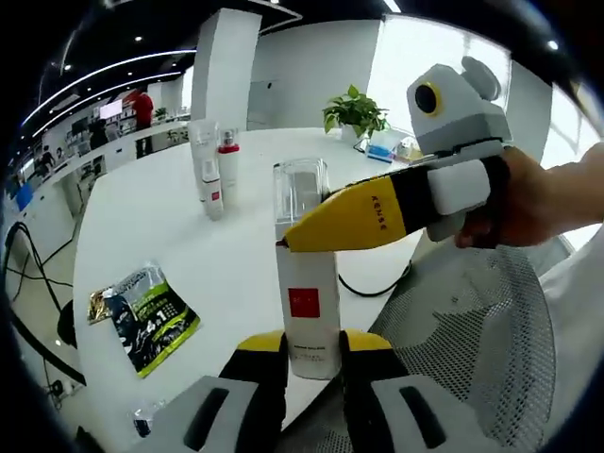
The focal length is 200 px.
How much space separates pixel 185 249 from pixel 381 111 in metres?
1.31

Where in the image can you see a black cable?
[369, 294]

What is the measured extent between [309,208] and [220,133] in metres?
0.31

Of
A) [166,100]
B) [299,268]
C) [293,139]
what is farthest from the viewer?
[166,100]

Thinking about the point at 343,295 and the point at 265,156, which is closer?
the point at 343,295

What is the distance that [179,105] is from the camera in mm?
3669

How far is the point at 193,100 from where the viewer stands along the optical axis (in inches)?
78.57

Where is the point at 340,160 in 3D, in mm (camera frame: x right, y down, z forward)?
(117, -315, 761)

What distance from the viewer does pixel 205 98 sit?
1842mm

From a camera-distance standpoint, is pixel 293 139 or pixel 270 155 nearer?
pixel 270 155

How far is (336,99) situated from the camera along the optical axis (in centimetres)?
105.1

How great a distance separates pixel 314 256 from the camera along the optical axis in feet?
0.30

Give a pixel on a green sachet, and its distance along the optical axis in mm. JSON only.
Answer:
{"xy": [151, 316], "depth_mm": 175}

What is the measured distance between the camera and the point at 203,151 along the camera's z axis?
285 millimetres

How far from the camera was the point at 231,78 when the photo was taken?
1.89 meters

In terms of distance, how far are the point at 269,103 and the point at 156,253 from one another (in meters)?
3.40

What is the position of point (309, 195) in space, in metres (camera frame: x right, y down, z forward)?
(-0.001, -0.020, 0.093)

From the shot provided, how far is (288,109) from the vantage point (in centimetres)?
264.7

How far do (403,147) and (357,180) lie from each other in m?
0.68
